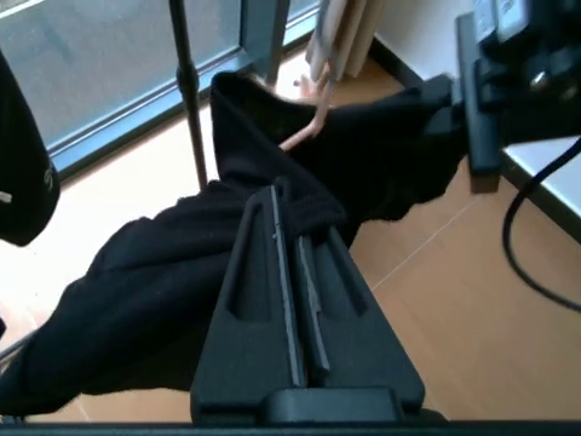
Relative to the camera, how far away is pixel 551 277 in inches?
56.70

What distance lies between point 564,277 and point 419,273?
0.51 metres

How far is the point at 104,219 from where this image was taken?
1.36 metres

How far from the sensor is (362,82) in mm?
1738

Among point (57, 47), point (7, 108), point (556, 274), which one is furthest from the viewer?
point (556, 274)

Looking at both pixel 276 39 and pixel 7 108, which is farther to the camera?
pixel 276 39

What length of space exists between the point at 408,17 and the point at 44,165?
1485 millimetres

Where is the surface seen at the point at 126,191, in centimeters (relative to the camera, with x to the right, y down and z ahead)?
(-60.9, -9.7, 141.0)

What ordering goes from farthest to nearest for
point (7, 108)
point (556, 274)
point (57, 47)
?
point (556, 274) → point (57, 47) → point (7, 108)

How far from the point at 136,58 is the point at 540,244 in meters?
1.57

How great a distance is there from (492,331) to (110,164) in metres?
1.46

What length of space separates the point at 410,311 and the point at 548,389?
0.46 metres

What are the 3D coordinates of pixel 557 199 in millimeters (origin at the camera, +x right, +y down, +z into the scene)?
(948, -67, 1493)

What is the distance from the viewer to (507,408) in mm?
1242

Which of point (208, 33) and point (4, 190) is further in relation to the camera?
point (208, 33)

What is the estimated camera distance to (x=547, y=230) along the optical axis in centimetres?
151.6

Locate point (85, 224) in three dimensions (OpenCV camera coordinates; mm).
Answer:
(-733, 24, 1340)

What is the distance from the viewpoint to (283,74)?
67.63 inches

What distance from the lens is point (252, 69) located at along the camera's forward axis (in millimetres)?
1654

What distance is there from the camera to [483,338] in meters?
1.33

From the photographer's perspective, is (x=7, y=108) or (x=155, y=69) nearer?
(x=7, y=108)

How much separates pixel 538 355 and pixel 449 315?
0.29 metres

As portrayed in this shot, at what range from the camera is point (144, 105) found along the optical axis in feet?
4.93
